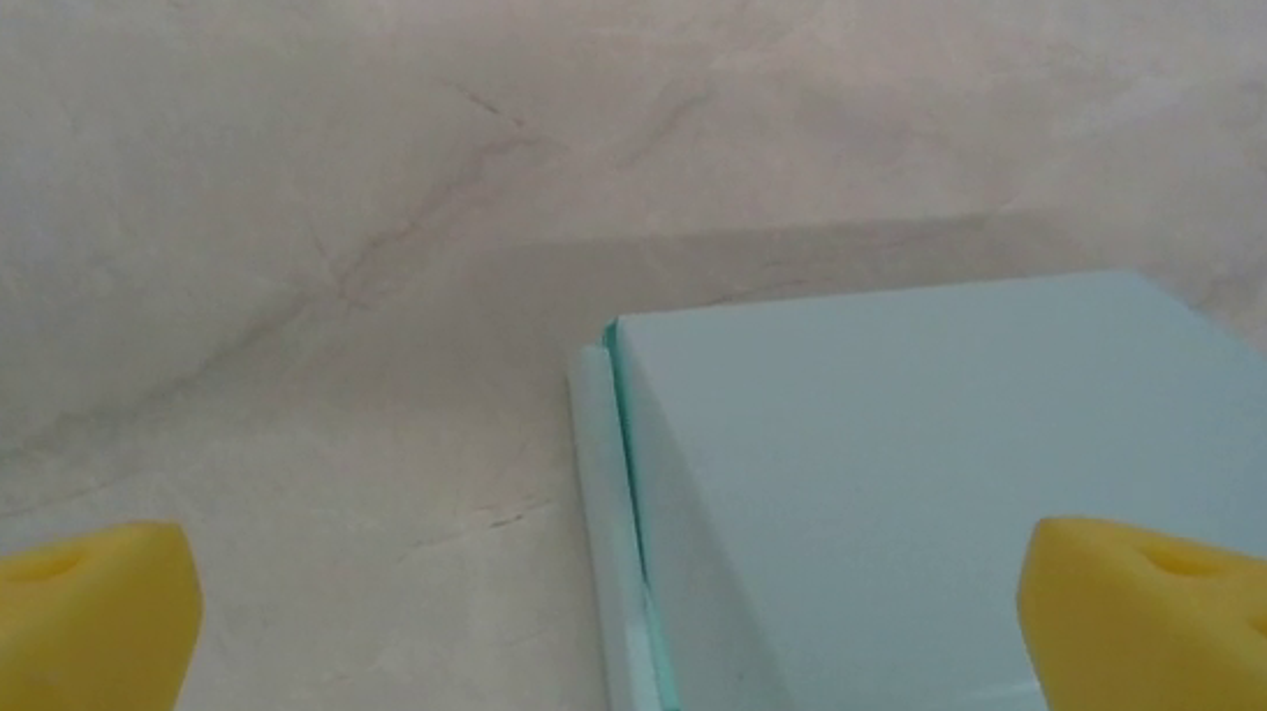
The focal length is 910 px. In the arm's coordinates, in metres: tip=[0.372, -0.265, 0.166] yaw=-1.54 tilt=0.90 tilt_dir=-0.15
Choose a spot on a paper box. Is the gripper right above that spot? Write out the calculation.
Paper box: at (962, 478)
Going straight down, the gripper lands at: (473, 607)
Gap right in the image ~ 0.084 m
Gap up in the image ~ 0.020 m
Image right, in the arm's axes = (cos(yaw), sin(yaw)) = (cos(-1.54), sin(-1.54)) = (0.031, -1.000)
Image up, in the arm's axes = (-sin(yaw), cos(yaw)) = (1.000, 0.031)
Move = gap right * image right + gap up * image up = 0.084 * (0.031, -1.000) + 0.020 * (1.000, 0.031) = (0.023, -0.083) m
Target = tip + move = (0.372, -0.265) + (0.023, -0.083) = (0.395, -0.348) m
Length of the move = sqrt(0.023**2 + (-0.083)**2) = 0.086 m
Lined up (within 0.02 m)? 0.086 >= 0.02, so no
